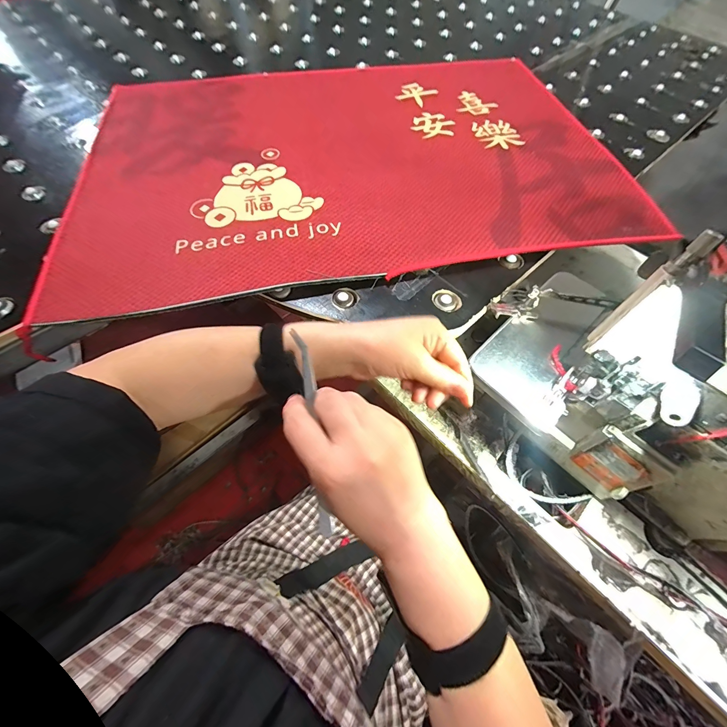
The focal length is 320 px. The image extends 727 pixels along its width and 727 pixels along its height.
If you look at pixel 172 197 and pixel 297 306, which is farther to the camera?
pixel 172 197

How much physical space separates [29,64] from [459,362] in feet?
3.717

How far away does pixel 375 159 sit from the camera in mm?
546

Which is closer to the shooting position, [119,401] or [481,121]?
[119,401]

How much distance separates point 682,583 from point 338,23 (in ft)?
4.309

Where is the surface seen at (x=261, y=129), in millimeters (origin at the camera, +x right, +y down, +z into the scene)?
(-184, -424, 581)

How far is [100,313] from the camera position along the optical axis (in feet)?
1.284

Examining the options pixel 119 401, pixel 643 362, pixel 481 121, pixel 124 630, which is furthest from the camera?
pixel 481 121

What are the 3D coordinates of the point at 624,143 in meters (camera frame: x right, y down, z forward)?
(0.505, -0.427, 0.608)

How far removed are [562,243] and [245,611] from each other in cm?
55.2

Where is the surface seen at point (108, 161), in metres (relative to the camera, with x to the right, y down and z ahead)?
(-0.423, -0.338, 0.539)

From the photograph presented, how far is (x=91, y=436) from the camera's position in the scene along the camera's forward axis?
22.1 centimetres

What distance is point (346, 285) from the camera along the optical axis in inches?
16.59

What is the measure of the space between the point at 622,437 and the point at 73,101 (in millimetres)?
1111

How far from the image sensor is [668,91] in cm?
71.1

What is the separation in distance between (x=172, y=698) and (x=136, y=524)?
3.452 ft

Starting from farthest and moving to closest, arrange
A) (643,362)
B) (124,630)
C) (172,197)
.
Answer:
(172,197) > (643,362) > (124,630)

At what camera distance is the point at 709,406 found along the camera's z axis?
270 mm

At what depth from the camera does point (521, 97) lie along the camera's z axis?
647 millimetres

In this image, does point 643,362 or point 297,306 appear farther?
point 297,306

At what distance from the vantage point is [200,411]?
0.296 m

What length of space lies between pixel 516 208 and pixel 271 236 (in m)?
0.372

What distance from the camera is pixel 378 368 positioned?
27.8cm
